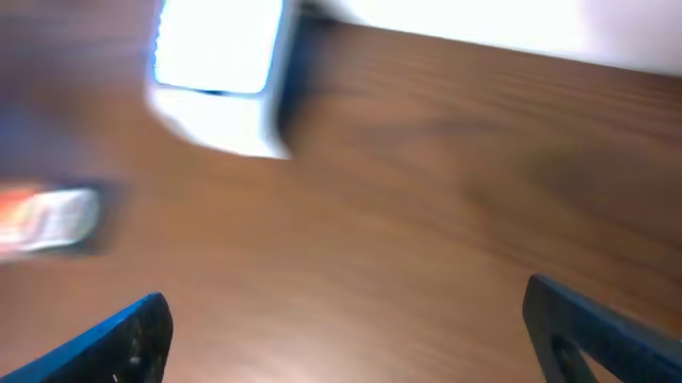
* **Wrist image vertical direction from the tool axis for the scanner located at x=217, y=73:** Up.
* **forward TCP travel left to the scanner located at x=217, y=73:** 20.6 cm.
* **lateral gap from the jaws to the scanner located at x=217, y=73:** Left by 9.4 cm.
